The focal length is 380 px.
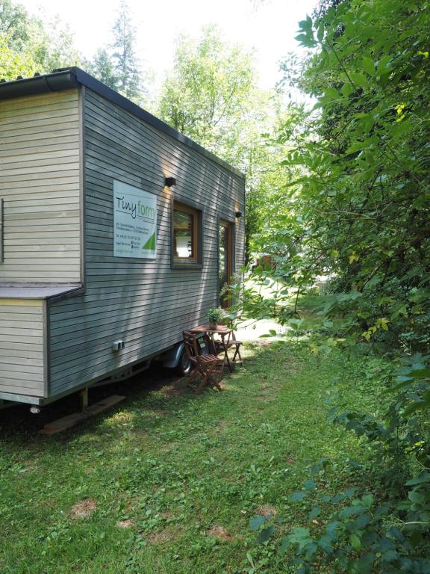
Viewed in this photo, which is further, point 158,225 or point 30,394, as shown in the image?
point 158,225

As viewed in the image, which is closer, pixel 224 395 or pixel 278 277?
pixel 278 277

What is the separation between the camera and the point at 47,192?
389cm

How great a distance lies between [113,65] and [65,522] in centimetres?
2882

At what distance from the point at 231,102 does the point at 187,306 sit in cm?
1660

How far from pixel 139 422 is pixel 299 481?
1.97 meters

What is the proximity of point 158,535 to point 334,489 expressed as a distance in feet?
4.20

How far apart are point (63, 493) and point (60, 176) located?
2.85 m

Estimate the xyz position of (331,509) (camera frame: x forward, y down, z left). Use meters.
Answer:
(2.51, 1.47, -0.77)

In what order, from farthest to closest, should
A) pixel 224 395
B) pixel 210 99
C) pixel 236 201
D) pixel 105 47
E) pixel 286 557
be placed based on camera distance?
pixel 105 47, pixel 210 99, pixel 236 201, pixel 224 395, pixel 286 557

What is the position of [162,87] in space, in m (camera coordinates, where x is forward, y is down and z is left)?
(21.14, -11.10, 2.93)

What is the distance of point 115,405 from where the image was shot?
4711 millimetres

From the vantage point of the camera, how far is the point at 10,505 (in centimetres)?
269

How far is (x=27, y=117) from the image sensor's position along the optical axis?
12.8 feet

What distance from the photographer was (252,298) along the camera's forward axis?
1.66 metres

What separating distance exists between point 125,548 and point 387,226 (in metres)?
2.30

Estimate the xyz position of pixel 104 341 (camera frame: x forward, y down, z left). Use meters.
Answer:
(4.12, 0.60, 1.19)

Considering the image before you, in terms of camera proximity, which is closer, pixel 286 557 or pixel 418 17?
pixel 418 17

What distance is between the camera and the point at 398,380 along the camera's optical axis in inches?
45.6

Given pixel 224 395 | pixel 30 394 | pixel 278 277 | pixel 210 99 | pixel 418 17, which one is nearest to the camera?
pixel 418 17

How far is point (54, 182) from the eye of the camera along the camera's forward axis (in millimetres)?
3850

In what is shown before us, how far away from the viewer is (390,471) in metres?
1.99

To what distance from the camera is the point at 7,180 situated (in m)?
4.05
